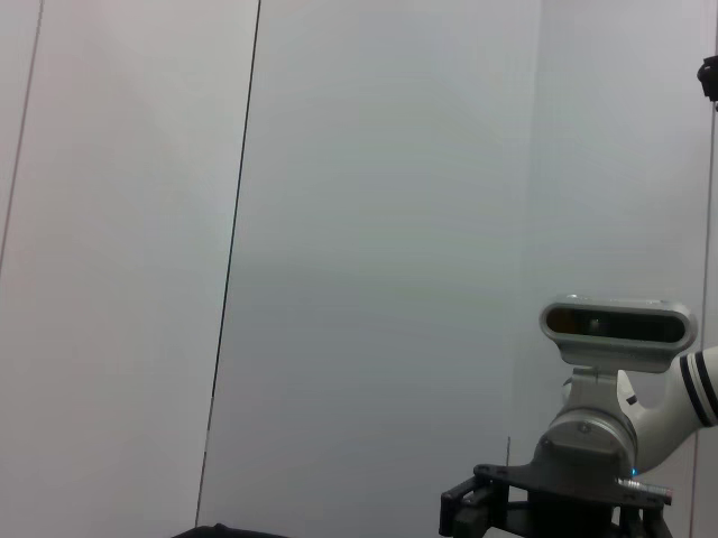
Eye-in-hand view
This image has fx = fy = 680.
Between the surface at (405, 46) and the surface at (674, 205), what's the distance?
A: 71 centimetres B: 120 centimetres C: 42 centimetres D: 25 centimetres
C: 42 centimetres
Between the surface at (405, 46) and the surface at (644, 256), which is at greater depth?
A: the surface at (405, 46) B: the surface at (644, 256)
A: the surface at (405, 46)
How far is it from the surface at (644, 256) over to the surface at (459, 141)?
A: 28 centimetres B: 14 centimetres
A: 28 centimetres
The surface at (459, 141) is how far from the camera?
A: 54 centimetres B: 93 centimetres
B: 93 centimetres
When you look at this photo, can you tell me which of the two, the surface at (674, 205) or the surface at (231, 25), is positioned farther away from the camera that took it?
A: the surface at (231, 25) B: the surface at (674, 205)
A: the surface at (231, 25)
